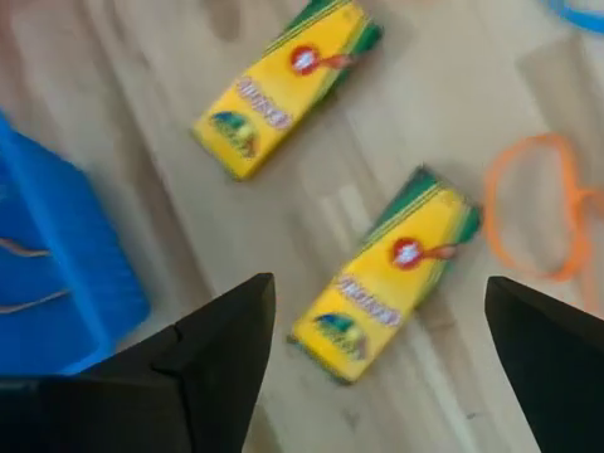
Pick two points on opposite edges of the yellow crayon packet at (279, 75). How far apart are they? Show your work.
True size ≈ 3.5 cm
Endpoints: (261, 57), (312, 106)
Size in pixels = √((312 − 261)² + (106 − 57)²) = 71 px
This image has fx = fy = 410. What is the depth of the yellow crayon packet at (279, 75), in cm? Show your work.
Depth = focal length × true size / size in pixels = 410 × 3.5 / 71 = 20.2 cm
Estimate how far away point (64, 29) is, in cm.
21.8
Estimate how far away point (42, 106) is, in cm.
21.9
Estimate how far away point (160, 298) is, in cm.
20.9
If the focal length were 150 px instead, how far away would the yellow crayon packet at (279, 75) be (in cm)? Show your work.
Depth = focal length × true size / size in pixels = 150 × 3.5 / 71 = 7.4 cm
